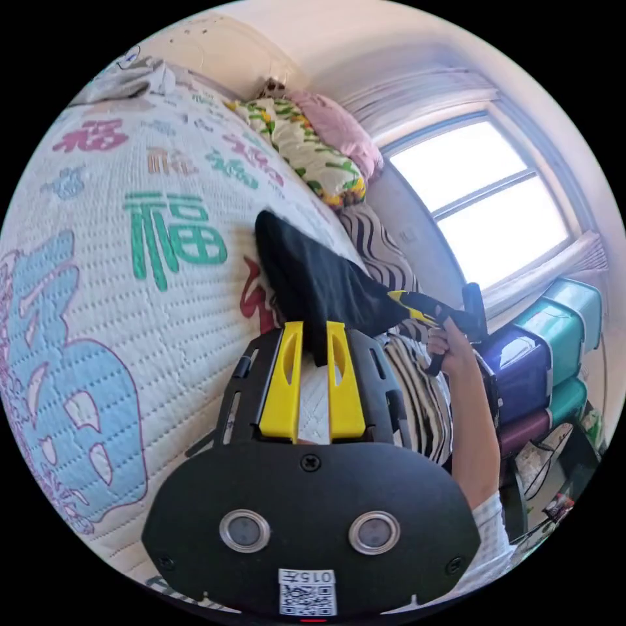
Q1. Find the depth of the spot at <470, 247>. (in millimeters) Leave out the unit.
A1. 1104

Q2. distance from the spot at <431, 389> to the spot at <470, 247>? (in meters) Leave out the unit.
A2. 1.506

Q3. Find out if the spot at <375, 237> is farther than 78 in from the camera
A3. nope

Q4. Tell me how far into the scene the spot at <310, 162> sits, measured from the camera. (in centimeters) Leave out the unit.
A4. 70.3

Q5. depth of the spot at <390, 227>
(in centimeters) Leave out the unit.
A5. 117.1

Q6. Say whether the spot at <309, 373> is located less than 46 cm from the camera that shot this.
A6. yep

